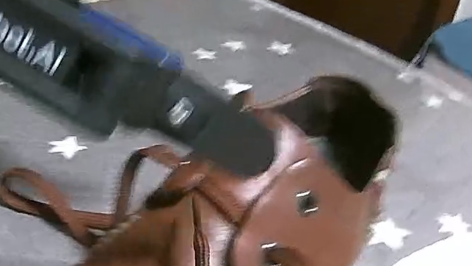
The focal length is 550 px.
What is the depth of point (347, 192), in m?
0.240
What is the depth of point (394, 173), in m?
0.392
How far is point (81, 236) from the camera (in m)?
0.288
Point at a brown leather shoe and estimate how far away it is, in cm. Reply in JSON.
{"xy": [271, 242], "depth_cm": 21.5}
